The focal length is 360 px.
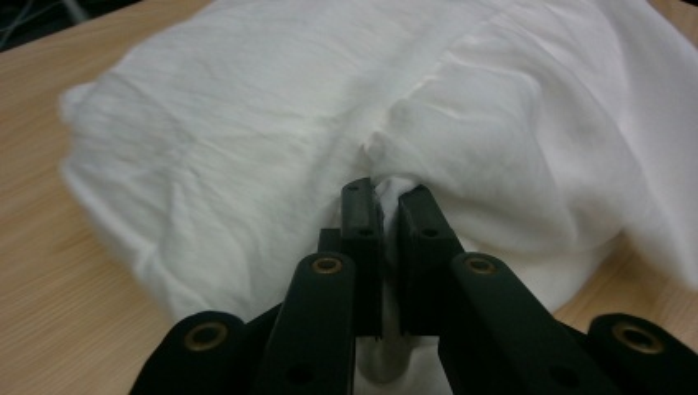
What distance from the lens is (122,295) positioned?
0.201 metres

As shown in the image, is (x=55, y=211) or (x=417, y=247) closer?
(x=417, y=247)

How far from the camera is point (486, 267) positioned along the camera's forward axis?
0.241 feet

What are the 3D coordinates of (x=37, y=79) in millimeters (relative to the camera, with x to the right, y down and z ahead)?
(-279, -106, 317)

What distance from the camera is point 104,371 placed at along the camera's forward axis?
0.179 m

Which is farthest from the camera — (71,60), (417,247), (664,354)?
(71,60)

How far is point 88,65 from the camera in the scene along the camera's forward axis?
0.325 metres

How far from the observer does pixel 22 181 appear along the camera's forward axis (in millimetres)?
250

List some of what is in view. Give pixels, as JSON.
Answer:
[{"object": "white cloth", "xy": [270, 124]}]

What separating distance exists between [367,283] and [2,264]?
255mm

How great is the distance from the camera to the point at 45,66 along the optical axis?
32.7cm

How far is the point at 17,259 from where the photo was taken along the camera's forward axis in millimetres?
217

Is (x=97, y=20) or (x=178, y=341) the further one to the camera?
(x=97, y=20)

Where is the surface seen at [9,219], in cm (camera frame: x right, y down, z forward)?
(-22.4, 1.4, 23.3)

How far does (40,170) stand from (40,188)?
18mm

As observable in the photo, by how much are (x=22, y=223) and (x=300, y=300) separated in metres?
0.265

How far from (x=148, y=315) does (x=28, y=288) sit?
7.9cm

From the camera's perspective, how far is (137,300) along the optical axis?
19.9 centimetres
